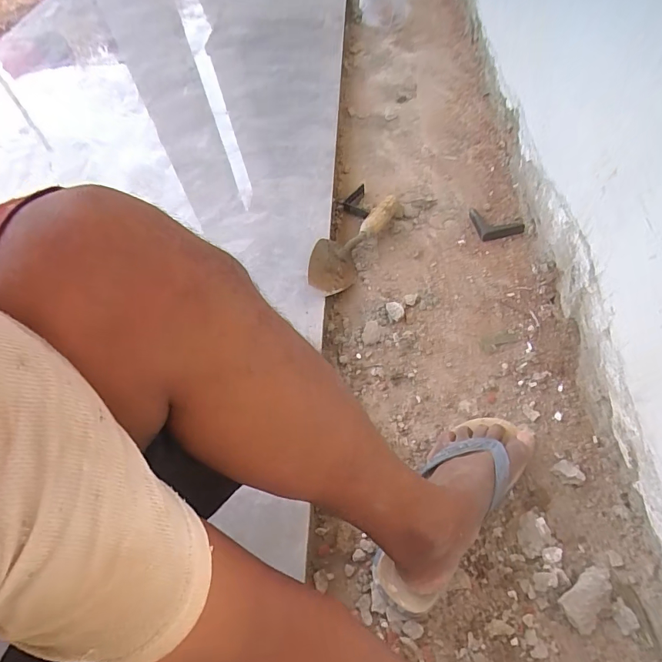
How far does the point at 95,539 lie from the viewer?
17.9cm

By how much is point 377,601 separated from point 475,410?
26.8 centimetres

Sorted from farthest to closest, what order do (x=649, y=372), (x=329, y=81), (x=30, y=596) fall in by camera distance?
(x=329, y=81)
(x=649, y=372)
(x=30, y=596)

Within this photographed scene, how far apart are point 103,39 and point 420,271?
1161mm

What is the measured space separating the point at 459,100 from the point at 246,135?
1.682 ft

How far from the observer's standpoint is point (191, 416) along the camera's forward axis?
0.243 metres

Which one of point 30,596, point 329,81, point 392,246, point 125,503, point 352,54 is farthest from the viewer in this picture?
point 352,54

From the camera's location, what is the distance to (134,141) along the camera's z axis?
1071 mm

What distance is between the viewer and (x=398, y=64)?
3.510 ft

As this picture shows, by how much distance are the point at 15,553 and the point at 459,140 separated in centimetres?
101.7

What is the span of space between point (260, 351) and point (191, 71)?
1.103 meters

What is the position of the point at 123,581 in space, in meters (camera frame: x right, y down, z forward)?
(-0.090, 0.109, 0.189)

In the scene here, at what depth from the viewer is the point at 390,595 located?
1.518 feet

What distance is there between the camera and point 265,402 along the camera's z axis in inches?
10.11

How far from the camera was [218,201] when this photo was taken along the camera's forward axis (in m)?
0.884

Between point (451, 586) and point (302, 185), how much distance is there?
0.698 metres

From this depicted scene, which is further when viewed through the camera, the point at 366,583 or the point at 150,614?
the point at 366,583

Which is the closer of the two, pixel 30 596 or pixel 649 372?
pixel 30 596

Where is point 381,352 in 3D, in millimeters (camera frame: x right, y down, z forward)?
(78, 33, 666)

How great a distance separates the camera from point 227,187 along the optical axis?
86.9cm

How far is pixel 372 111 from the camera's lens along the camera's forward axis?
3.351ft

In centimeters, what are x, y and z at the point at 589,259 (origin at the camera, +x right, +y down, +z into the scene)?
(32.9, -9.2, 55.0)

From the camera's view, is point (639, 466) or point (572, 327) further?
point (572, 327)
